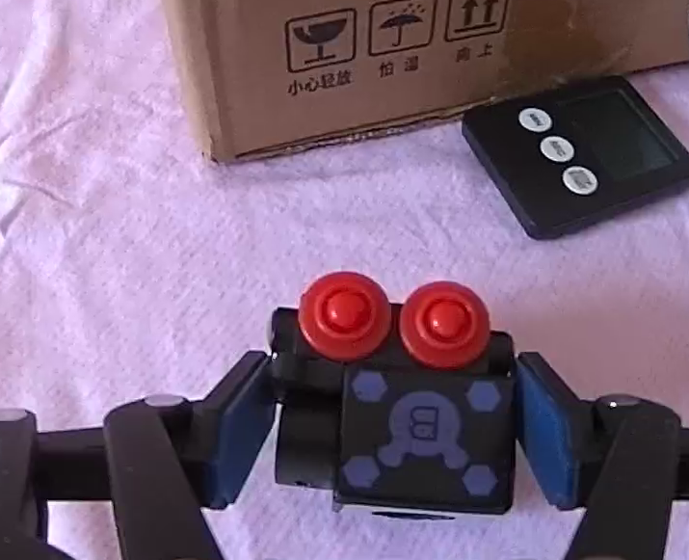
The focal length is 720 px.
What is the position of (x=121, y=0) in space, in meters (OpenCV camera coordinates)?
(-0.095, -0.115, 0.276)

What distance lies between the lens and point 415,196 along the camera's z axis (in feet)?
0.721

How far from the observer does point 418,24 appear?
19.8cm

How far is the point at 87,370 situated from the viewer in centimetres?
18.6

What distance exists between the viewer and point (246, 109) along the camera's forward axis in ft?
0.673

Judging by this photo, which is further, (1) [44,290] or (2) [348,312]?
(1) [44,290]

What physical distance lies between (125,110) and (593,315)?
167 mm

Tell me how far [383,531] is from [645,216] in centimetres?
12.9

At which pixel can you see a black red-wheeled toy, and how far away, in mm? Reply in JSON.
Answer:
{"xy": [404, 398], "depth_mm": 138}

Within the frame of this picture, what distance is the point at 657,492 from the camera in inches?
2.93

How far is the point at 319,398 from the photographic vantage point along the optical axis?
0.479ft

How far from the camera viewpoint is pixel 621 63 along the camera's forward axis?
0.785ft

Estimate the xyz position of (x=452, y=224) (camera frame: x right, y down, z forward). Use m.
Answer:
(0.032, -0.017, 0.214)

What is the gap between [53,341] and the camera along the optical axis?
19.0 centimetres

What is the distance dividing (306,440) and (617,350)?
96 mm

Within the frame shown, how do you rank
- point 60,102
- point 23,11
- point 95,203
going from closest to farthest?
1. point 95,203
2. point 60,102
3. point 23,11

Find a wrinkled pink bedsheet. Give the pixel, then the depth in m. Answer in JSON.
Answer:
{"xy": [18, 127], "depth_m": 0.233}

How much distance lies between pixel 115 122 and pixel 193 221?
5.4cm

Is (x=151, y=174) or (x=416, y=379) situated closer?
(x=416, y=379)
